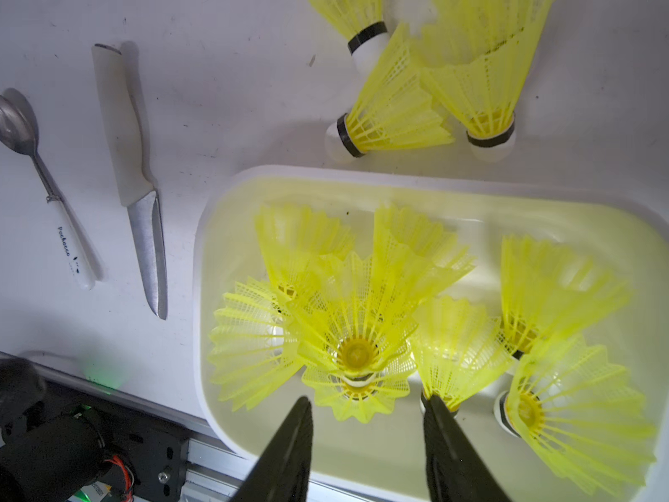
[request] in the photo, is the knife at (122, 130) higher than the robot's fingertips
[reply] Yes.
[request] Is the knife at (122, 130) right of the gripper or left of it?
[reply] left
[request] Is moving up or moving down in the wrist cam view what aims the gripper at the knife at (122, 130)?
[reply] I'd say up.
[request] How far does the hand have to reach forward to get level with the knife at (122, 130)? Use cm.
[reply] Something like 16.8 centimeters.
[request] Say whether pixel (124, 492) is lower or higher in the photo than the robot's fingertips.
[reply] Pixel (124, 492) is lower in the photo.
